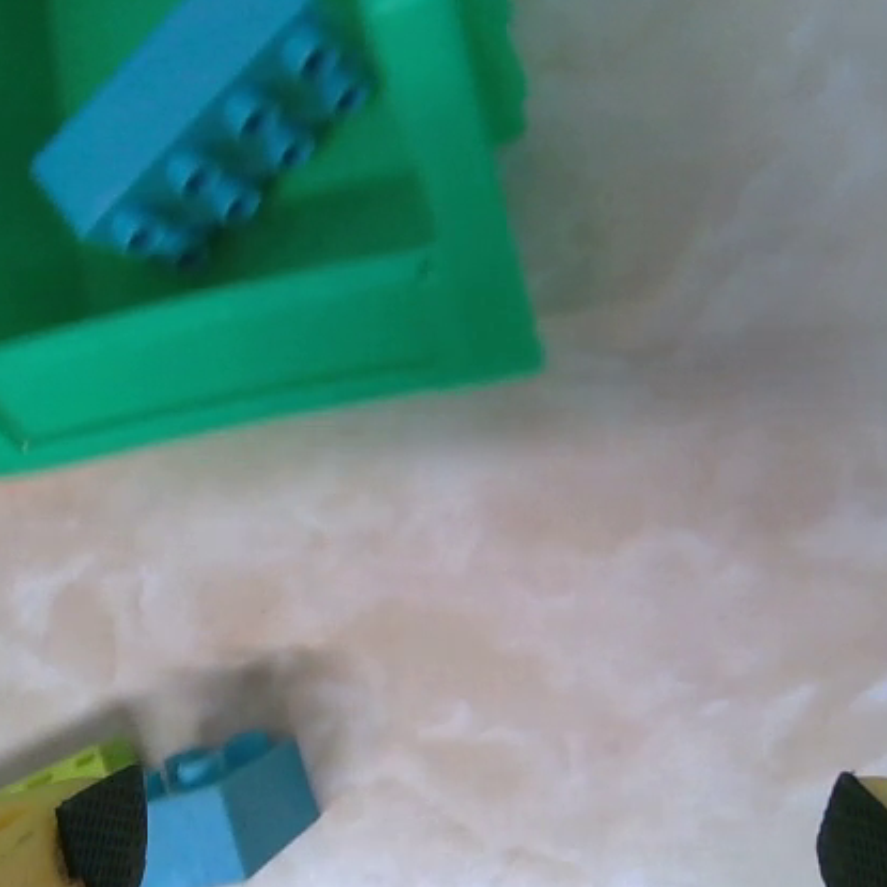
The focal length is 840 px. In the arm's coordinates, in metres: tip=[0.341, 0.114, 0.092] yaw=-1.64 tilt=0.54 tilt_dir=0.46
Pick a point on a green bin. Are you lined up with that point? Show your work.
Green bin: at (430, 345)
Spot straight below the gripper: (591, 679)
Offset right in the image ≈ -0.021 m
Offset up in the image ≈ 0.063 m
Image right, in the arm's axes = (cos(yaw), sin(yaw)) = (cos(-1.64), sin(-1.64)) = (-0.069, -0.998)
Image up, in the arm's axes = (-sin(yaw), cos(yaw)) = (0.998, -0.069)
Move = offset right × image right + offset up × image up = -0.021 × (-0.069, -0.998) + 0.063 × (0.998, -0.069) = (0.064, 0.017) m
New position = tip + move = (0.341, 0.114) + (0.064, 0.017) = (0.405, 0.131) m
Length of the move = √(0.064² + 0.017²) = 0.066 m
Lined up (within 0.02 m)? 0.066 ≥ 0.02, so no
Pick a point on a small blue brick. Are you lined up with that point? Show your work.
Small blue brick: at (227, 804)
Spot straight below the gripper: (591, 679)
Offset right in the image ≈ -0.066 m
Offset up in the image ≈ -0.022 m
Image right, in the arm's axes = (cos(yaw), sin(yaw)) = (cos(-1.64), sin(-1.64)) = (-0.069, -0.998)
Image up, in the arm's axes = (-sin(yaw), cos(yaw)) = (0.998, -0.069)
Move = offset right × image right + offset up × image up = -0.066 × (-0.069, -0.998) + (-0.022) × (0.998, -0.069) = (-0.017, 0.067) m
New position = tip + move = (0.341, 0.114) + (-0.017, 0.067) = (0.324, 0.181) m
Length of the move = √((-0.017)² + 0.067²) = 0.069 m
Lined up (within 0.02 m)? 0.069 ≥ 0.02, so no
